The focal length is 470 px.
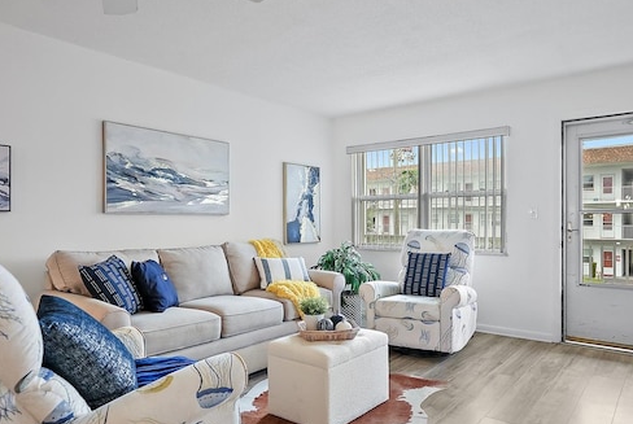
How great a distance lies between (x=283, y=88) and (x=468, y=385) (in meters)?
3.21

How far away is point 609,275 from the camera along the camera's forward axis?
14.0 feet

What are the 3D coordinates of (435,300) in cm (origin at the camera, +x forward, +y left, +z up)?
(408, -105, -78)

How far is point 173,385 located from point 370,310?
2.80 metres

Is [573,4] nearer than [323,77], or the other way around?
[573,4]

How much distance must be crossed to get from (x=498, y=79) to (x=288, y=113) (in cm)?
229

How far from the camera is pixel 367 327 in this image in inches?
169

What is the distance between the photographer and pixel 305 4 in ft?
9.54

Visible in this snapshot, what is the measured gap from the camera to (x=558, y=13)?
3007 mm

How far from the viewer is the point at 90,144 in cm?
366

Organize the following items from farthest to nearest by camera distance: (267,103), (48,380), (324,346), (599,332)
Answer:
(267,103) → (599,332) → (324,346) → (48,380)

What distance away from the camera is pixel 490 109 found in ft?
15.8

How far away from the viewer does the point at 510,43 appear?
3.52m

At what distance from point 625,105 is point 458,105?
1527 millimetres

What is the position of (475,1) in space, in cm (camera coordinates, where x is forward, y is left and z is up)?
(286, -96, 127)

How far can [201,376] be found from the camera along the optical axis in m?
1.64

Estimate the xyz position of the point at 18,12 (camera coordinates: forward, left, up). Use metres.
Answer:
(3.04, 1.89, 1.26)

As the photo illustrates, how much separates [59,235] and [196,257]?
103 centimetres

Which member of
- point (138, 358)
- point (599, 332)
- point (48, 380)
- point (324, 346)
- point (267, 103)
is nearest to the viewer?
point (48, 380)

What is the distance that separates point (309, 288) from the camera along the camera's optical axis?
13.6 ft

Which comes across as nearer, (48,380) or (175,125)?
(48,380)

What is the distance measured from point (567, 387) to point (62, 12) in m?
4.16

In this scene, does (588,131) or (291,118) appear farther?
(291,118)
